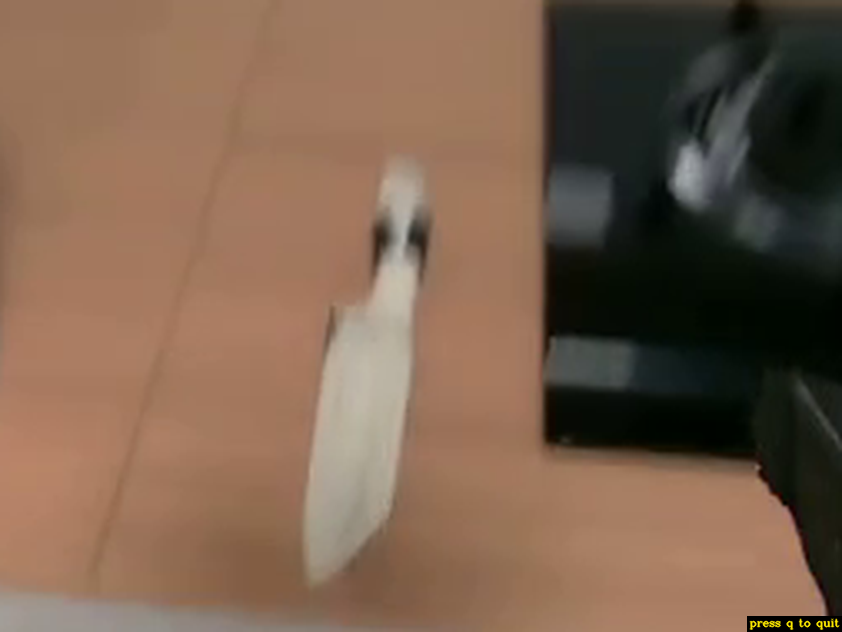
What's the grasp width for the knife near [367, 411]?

3.8 cm

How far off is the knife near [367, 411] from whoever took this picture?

47.2 cm

